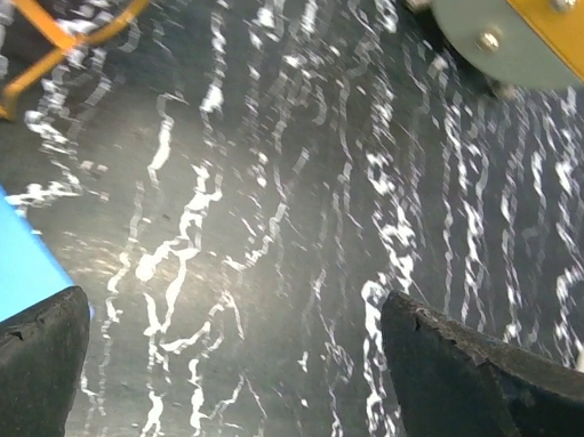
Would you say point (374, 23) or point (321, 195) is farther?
point (374, 23)

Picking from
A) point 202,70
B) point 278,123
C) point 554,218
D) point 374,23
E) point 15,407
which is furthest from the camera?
point 554,218

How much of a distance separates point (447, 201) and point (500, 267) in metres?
0.10

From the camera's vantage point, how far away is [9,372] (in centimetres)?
9.1

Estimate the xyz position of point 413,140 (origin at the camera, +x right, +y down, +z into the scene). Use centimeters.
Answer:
(12.8, -8.3, 55.1)

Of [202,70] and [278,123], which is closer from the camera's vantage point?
[202,70]

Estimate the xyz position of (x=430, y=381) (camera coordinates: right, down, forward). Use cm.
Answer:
(3.1, 3.7, 11.2)

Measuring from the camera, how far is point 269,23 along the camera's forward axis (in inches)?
19.20

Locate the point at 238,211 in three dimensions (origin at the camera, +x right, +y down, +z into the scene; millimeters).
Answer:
(-48, -6, 429)

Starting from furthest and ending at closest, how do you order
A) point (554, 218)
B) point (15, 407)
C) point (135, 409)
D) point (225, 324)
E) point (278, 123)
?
1. point (554, 218)
2. point (278, 123)
3. point (225, 324)
4. point (135, 409)
5. point (15, 407)

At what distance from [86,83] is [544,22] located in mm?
438

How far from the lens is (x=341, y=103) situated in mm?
512

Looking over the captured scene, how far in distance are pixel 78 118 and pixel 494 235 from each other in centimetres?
45.8

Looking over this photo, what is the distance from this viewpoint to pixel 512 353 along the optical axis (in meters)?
0.10

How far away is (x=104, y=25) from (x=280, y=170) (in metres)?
0.19

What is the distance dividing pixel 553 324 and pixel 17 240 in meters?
0.58

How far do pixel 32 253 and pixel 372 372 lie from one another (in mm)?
313

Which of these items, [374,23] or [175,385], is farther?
[374,23]

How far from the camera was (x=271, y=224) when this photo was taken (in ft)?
1.45

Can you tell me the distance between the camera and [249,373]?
403mm

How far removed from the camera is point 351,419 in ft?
1.45

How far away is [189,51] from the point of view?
437 millimetres

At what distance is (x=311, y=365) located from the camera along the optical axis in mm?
434
